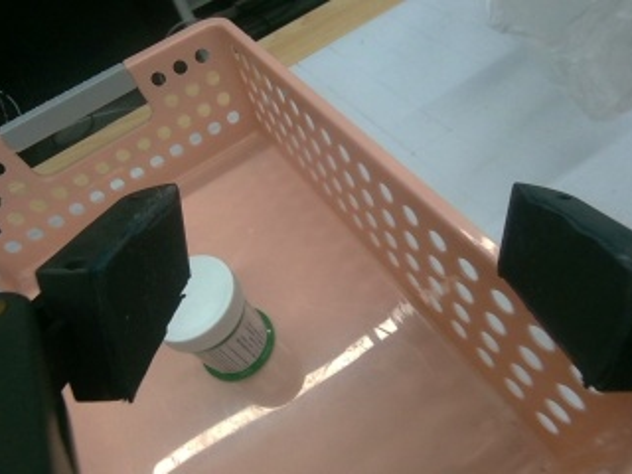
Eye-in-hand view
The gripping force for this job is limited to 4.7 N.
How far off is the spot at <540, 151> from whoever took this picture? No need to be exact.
25cm
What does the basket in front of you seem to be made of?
The basket seems to be made of plastic.
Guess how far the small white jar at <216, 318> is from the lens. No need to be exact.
17cm
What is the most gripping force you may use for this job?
4.7 N
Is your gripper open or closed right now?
It's open.
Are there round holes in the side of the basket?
Yes, there are.
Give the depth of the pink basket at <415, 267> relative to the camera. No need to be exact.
19cm
